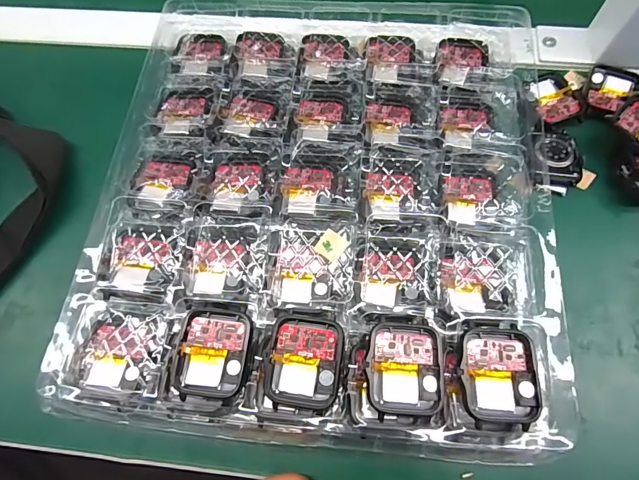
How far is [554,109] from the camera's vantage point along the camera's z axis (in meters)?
0.28

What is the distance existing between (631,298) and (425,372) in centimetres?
14.5

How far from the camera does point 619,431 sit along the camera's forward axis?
0.21 meters

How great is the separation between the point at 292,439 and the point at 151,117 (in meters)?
0.22

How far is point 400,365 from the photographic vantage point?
197 millimetres

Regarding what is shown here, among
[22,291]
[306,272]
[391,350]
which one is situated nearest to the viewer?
[391,350]

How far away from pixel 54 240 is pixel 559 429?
1.054 ft

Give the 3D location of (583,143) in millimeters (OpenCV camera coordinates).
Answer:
(186, -68, 270)

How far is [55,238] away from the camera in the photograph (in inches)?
10.68

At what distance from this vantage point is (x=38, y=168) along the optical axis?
0.876 feet

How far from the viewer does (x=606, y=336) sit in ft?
0.73

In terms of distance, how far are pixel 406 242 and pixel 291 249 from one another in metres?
0.07

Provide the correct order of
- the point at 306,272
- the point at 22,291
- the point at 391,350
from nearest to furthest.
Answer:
the point at 391,350, the point at 306,272, the point at 22,291

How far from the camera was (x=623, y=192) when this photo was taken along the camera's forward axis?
0.25 metres

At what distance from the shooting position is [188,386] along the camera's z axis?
20.1cm

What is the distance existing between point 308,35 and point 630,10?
221 millimetres

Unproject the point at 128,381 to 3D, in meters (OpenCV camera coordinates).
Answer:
(-0.104, 0.078, 0.215)

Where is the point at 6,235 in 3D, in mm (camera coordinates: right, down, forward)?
(-212, -3, 269)

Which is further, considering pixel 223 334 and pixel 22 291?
pixel 22 291

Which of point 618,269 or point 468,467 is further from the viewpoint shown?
point 618,269

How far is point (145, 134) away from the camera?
26.7cm

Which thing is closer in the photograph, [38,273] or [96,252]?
[96,252]

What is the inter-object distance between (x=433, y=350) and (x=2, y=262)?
10.89 inches
